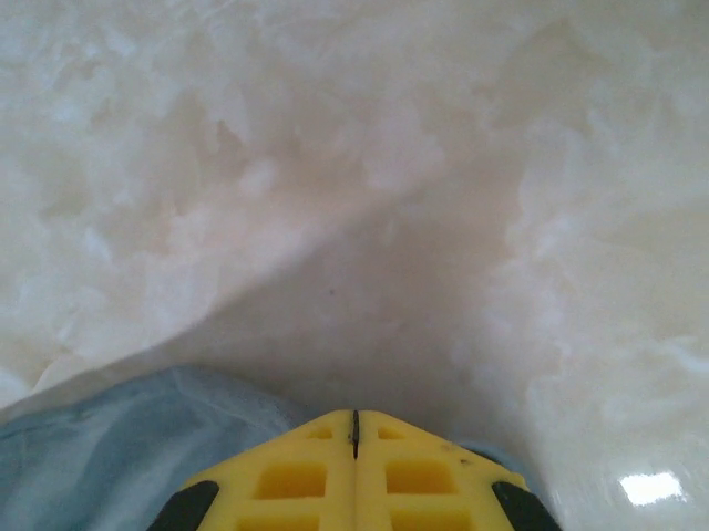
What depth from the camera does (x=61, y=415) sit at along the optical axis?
7.65 inches

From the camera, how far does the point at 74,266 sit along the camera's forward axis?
0.620 feet

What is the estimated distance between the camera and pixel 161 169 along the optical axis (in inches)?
6.88

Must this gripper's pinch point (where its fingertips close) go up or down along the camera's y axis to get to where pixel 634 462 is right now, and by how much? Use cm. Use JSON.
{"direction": "down", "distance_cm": 3.1}

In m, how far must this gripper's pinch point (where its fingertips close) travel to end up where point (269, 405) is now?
0.09

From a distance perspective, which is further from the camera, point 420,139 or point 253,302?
point 253,302

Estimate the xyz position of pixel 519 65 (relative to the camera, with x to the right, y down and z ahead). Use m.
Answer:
(0.054, -0.067, 0.142)

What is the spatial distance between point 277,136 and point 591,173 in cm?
11.0

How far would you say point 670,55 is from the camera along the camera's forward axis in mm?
133

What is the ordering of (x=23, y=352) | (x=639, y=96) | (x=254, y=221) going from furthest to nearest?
(x=23, y=352) → (x=254, y=221) → (x=639, y=96)

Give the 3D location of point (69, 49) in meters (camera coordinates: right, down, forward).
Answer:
(-0.118, -0.091, 0.178)

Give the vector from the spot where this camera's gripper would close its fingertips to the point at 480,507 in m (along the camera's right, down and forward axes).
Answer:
(0.016, -0.003, -0.034)

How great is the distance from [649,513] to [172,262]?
0.20m

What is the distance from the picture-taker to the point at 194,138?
17.0 centimetres

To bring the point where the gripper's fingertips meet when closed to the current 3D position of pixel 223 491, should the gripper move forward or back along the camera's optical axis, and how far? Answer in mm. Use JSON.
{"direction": "back", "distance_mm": 32}

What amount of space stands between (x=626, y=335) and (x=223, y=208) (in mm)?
152

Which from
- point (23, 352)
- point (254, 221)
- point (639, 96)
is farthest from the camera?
point (23, 352)

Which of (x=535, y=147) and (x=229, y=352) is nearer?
(x=535, y=147)

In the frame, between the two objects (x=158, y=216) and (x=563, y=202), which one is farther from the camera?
(x=158, y=216)

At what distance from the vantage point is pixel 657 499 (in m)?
0.15

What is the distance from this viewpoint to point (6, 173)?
192mm

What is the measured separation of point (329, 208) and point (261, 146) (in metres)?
0.04

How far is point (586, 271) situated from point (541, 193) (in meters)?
0.03

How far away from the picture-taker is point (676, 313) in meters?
0.14

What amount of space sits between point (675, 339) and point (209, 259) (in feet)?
0.55

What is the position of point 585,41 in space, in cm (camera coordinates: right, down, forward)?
(7.3, -7.3, 13.7)

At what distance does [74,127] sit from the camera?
0.18 m
